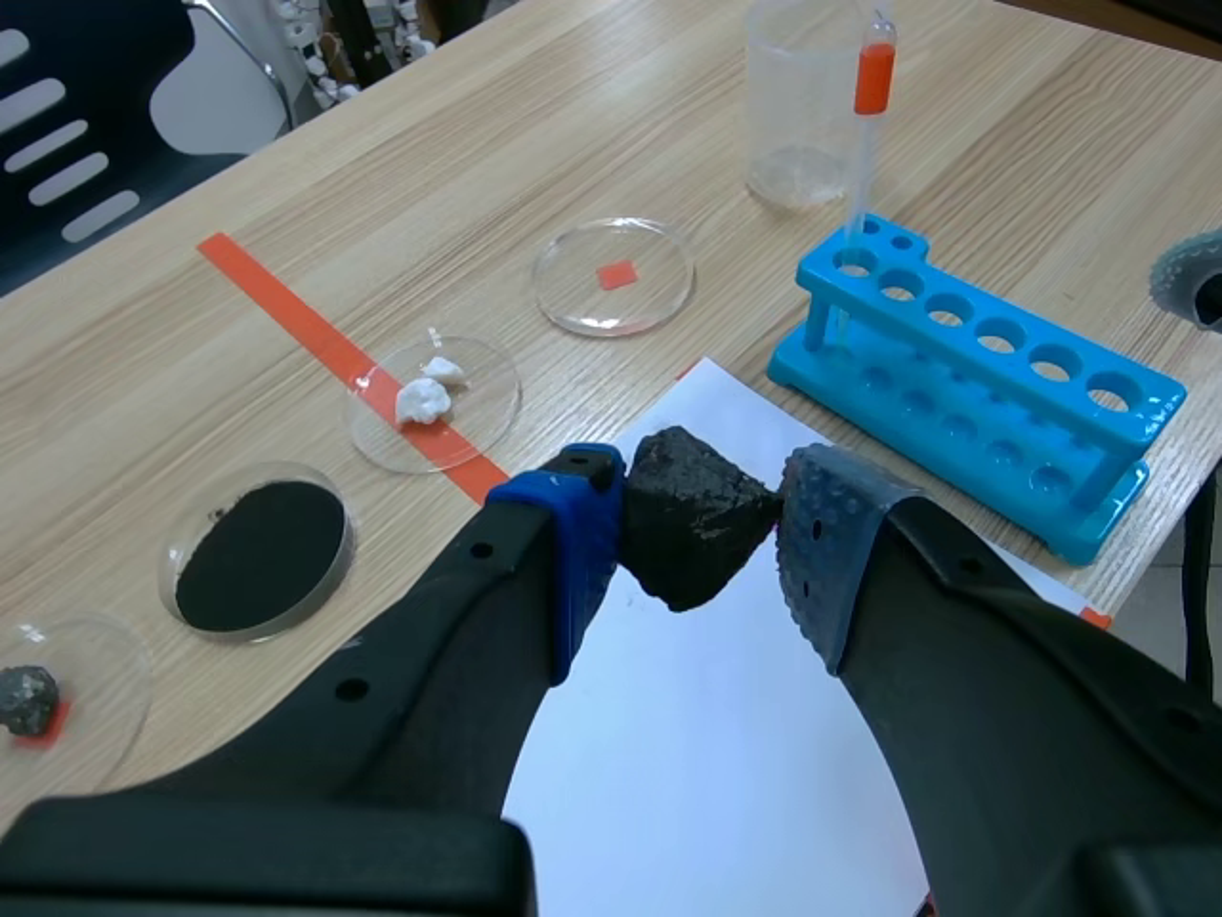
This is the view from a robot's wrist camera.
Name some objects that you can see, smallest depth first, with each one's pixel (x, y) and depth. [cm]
1. orange tape strip: [877, 62], 25.7 cm
2. dropper with orange bulb: [875, 63], 25.8 cm
3. white paper sheet: [707, 761], 27.8 cm
4. orange tape strip: [58, 723], 30.7 cm
5. petri dish: [98, 665], 32.1 cm
6. blue test tube rack: [1051, 428], 32.8 cm
7. black powder: [268, 551], 34.1 cm
8. petri dish: [260, 549], 34.3 cm
9. clear plastic cup: [802, 54], 36.8 cm
10. white chunk: [422, 400], 37.2 cm
11. orange tape strip: [440, 444], 37.2 cm
12. petri dish: [484, 409], 38.3 cm
13. white chunk: [440, 369], 38.5 cm
14. petri dish: [610, 276], 42.9 cm
15. black chair: [79, 81], 88.4 cm

